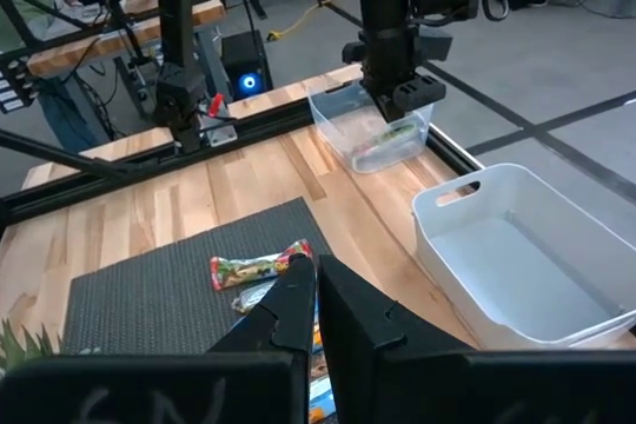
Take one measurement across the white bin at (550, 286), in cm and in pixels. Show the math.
Real size ≈ 16.6 cm
Opposite edges: (476, 337), (574, 204)
Size in the image = sqrt((574 - 476)^2 + (337 - 204)^2) = 165 px
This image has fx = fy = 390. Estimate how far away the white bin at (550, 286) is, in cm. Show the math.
Distance = focal length * real size / size in the image = 390 * 16.6 / 165 = 39.2 cm
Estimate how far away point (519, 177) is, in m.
0.429
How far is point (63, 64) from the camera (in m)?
1.468
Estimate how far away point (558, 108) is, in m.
1.988
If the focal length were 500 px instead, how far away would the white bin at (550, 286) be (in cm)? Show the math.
Distance = focal length * real size / size in the image = 500 * 16.6 / 165 = 50.3 cm
